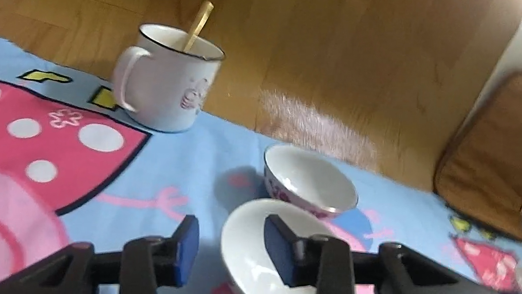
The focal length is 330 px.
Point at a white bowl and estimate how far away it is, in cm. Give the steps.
Position in the image: (303, 178)
Edge pixels: (264, 161), (357, 203)
Apparent span = √((357 − 264)² + (203 − 161)²) = 102 px
Actual span ≈ 9.0 cm
Depth = focal length × actual span ÷ apparent span = 330 × 9.0 ÷ 102 = 29.1 cm
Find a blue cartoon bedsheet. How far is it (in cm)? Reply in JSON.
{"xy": [5, 154], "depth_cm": 20.1}
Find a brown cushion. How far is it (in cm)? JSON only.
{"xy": [493, 166], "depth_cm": 50.3}
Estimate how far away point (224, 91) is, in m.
0.42
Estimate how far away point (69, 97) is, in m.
0.30
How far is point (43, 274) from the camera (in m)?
0.07
